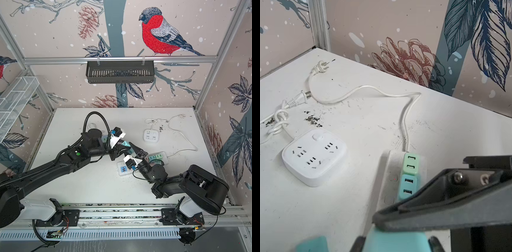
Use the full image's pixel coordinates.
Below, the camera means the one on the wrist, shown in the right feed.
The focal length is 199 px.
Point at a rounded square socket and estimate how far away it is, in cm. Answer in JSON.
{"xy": [315, 161], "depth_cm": 36.1}
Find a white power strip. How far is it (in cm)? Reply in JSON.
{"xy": [390, 174], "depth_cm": 36.5}
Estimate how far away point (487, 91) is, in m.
0.616
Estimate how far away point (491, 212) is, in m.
0.090
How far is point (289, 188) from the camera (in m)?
0.354
